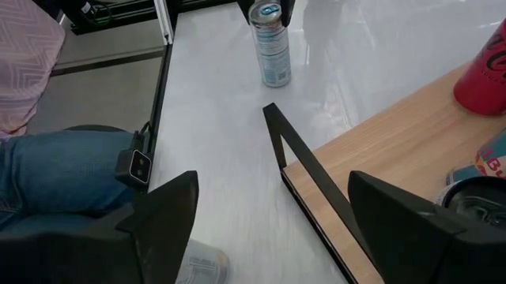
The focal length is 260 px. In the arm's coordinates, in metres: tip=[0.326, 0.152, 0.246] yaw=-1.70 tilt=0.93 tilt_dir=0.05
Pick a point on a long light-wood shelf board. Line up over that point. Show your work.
Long light-wood shelf board: pixel (395, 158)
Going straight down, the gripper lands at: (306, 259)
Gap right in the picture ≈ 0.117 m
Gap up in the picture ≈ 0.101 m
Picture right, in the arm's axes = (cos(yaw), sin(yaw)) = (cos(-1.70), sin(-1.70)) = (-0.129, -0.992)
Picture up, in the arm's axes = (-sin(yaw), cos(yaw)) = (0.992, -0.129)
Move = gap right × picture right + gap up × picture up = 0.117 × (-0.129, -0.992) + 0.101 × (0.992, -0.129) = (0.085, -0.129) m
Target = tip + move = (0.326, 0.152) + (0.085, -0.129) = (0.411, 0.023) m
Distance to move = √(0.085² + (-0.129)²) = 0.154 m
Lined up before moving (within 0.02 m)? 0.154 ≥ 0.02, so no
